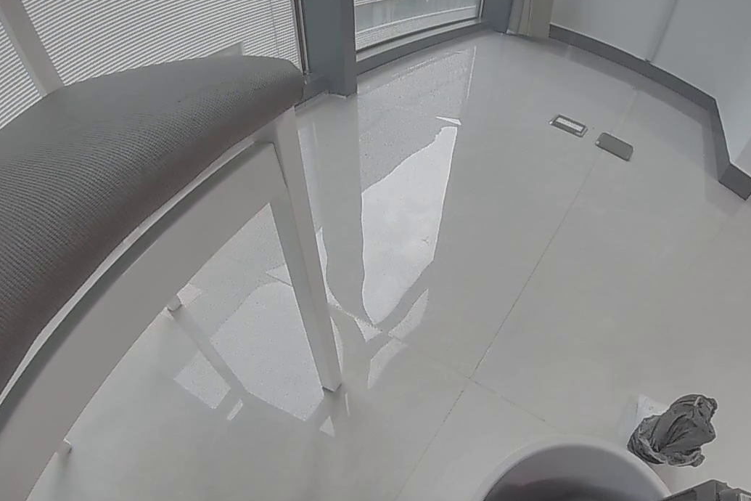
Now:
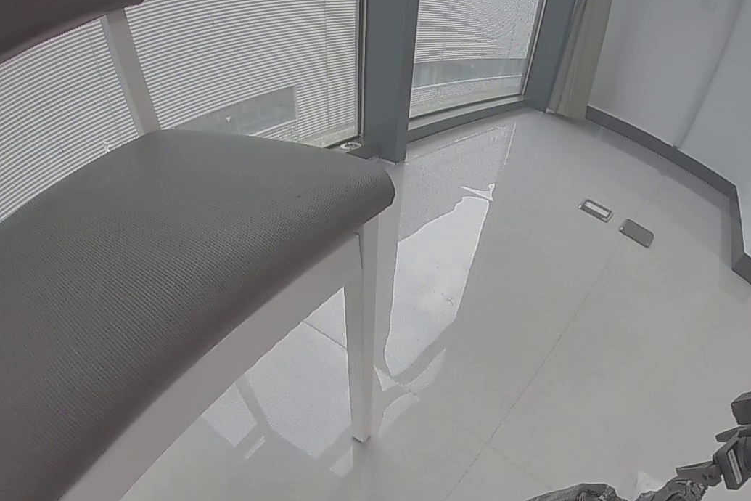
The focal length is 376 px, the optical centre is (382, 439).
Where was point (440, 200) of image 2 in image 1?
[398, 128]
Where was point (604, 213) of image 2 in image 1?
[578, 128]
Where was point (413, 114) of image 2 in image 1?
[361, 44]
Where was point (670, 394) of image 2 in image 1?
[665, 311]
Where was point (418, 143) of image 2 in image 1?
[369, 74]
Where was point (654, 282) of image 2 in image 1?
[637, 196]
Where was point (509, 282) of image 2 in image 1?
[481, 205]
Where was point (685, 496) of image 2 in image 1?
[693, 418]
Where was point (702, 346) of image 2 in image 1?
[695, 260]
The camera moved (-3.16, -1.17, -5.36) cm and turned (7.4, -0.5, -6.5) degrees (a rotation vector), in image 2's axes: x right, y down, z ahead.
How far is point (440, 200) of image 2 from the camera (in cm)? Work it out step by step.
Match in image 1: (398, 128)
Lens distortion: too large to triangulate
Estimated depth ≈ 104.2 cm
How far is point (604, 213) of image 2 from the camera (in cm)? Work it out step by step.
Match in image 1: (578, 128)
Lens distortion: too large to triangulate
Estimated depth ≈ 111.2 cm
